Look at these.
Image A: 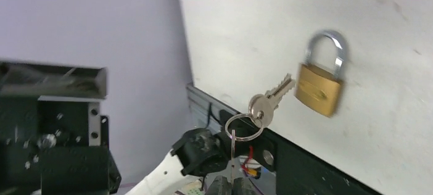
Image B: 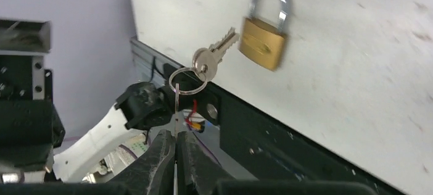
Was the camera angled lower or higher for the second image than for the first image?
Lower

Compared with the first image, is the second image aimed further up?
No

